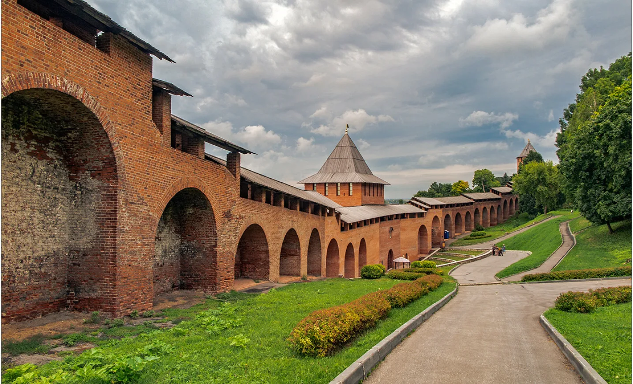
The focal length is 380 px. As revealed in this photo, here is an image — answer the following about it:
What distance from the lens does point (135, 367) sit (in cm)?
449

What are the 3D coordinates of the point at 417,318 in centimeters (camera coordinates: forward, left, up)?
(867, -231, -290)

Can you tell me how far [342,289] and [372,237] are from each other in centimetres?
1532

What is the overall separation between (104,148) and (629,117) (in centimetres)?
2432

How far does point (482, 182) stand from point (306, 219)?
70.4m

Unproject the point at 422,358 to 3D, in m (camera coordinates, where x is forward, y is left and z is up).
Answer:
(6.19, -1.74, -2.72)

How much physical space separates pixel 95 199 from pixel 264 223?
7.39 m

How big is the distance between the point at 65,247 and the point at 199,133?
4.48m

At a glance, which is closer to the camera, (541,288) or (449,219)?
(541,288)

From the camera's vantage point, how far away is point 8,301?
7.44 m

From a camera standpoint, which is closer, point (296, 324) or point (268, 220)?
point (296, 324)

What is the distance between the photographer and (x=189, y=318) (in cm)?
880

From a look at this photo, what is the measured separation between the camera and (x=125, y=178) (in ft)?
28.5

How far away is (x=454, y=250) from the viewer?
41.2 metres

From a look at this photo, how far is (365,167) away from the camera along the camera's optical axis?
3791 centimetres

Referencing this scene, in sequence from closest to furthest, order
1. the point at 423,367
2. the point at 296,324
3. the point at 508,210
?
the point at 423,367 → the point at 296,324 → the point at 508,210

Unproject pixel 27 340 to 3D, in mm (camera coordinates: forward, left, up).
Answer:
(6605, 5068, -2607)

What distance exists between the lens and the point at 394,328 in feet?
25.0

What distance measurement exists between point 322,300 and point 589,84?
41.9 m

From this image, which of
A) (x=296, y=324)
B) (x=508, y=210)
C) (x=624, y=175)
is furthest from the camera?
(x=508, y=210)

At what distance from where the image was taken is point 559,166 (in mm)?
27641

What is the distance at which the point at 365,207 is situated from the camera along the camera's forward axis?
102 ft
